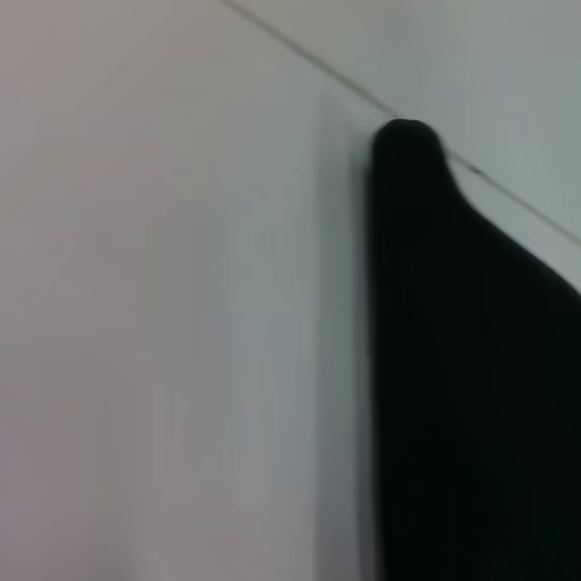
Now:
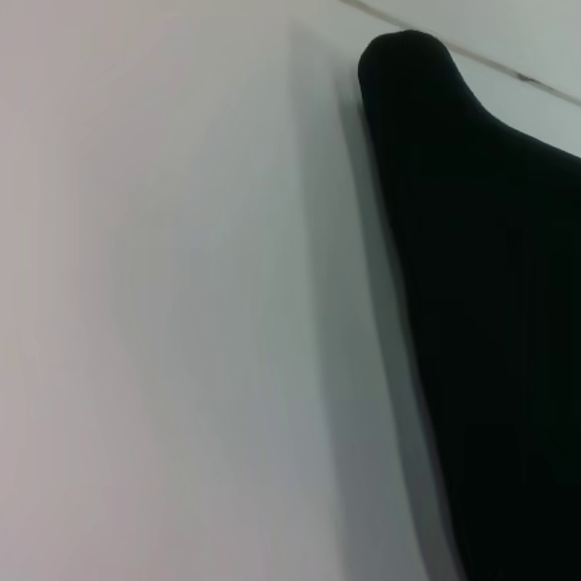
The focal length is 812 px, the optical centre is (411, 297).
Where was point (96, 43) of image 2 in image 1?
[186, 106]
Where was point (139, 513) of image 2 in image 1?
[196, 475]
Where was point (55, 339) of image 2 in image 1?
[151, 338]
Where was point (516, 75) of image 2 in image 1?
[468, 166]
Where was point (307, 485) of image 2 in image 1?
[300, 475]
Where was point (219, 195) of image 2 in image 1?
[259, 241]
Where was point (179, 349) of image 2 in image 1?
[227, 358]
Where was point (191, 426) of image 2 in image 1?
[231, 418]
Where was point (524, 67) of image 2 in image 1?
[477, 161]
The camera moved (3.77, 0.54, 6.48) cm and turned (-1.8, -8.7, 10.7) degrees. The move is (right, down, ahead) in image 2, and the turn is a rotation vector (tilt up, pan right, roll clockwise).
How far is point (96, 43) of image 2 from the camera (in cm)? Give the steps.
Match in image 1: (186, 106)
Lens distortion: small
Without the rotation = (186, 106) rotated by (1.8, 8.7, -10.7) degrees = (280, 118)
Parallax in x = 280 - 96 = 184 px
Pixels from centre = 280 - 411 = -131 px
Depth = (focal length · move right - pixels from centre · move ahead) / parallax = (812 · 3.77 - (-131) · 6.48) / 184 = (3061.24 - (-848.88)) / 184 = 3910.12 / 184 = 21.3 cm
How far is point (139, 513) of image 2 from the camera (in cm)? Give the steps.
Match in image 1: (196, 475)
Lens distortion: small
Without the rotation = (196, 475) rotated by (1.8, 8.7, -10.7) degrees = (357, 469)
Parallax in x = 357 - 139 = 218 px
Pixels from centre = 357 - 411 = -54 px
Depth = (focal length · move right - pixels from centre · move ahead) / parallax = (812 · 3.77 - (-54) · 6.48) / 218 = (3061.24 - (-349.92)) / 218 = 3411.16 / 218 = 15.6 cm
